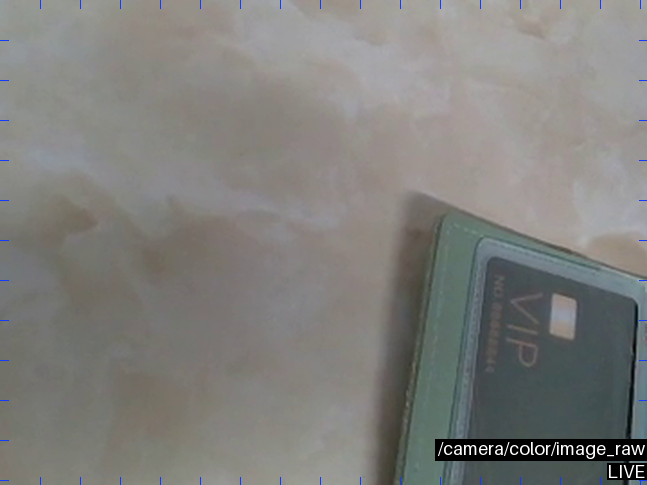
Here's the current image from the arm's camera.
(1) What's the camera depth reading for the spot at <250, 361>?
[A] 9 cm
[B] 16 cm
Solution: B
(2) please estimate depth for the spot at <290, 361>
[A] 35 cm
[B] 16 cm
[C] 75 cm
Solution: B
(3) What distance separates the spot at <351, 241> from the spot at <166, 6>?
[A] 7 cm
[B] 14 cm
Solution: A
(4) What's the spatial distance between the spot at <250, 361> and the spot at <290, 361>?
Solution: 1 cm.
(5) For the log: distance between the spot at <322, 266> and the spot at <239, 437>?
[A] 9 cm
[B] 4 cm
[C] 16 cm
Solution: B
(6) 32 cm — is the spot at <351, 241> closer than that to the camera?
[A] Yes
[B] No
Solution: A
